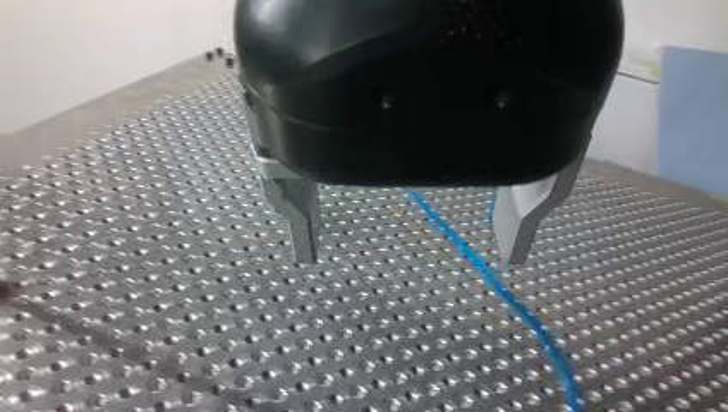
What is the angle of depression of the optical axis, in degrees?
approximately 30 degrees
